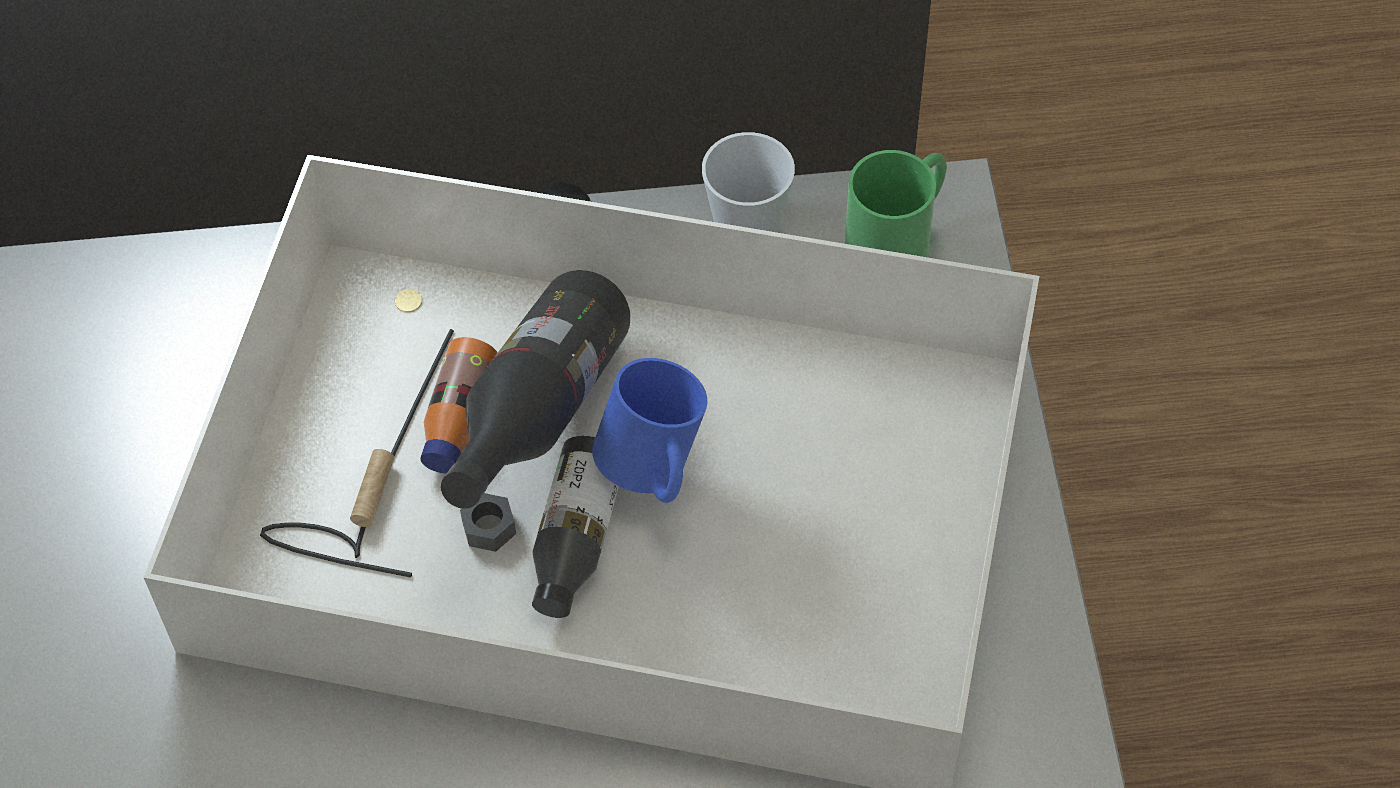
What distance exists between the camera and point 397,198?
1956 mm

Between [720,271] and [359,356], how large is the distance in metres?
0.31

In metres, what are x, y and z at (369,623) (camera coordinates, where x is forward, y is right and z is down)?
(1.710, -0.238, 0.165)

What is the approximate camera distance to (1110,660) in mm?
2536

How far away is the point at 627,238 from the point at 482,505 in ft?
0.82

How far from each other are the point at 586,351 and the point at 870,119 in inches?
30.38

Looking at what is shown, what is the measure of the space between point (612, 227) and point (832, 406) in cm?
23.1

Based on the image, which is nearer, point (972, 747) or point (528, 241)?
point (972, 747)

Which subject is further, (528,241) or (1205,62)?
(1205,62)

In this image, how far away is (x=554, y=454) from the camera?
75.49 inches

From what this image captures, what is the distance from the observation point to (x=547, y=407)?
177.2 cm

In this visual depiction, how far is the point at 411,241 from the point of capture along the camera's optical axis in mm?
2004

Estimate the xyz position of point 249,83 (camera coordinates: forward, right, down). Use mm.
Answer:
(2372, -450, -310)

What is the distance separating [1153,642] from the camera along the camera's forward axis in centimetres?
254.8

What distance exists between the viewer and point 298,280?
1.96 meters

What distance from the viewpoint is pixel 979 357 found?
6.445 ft

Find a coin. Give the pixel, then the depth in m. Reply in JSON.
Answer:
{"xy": [408, 300], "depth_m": 1.999}

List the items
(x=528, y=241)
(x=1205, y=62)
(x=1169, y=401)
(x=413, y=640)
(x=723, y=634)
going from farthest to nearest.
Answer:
(x=1205, y=62)
(x=1169, y=401)
(x=528, y=241)
(x=723, y=634)
(x=413, y=640)
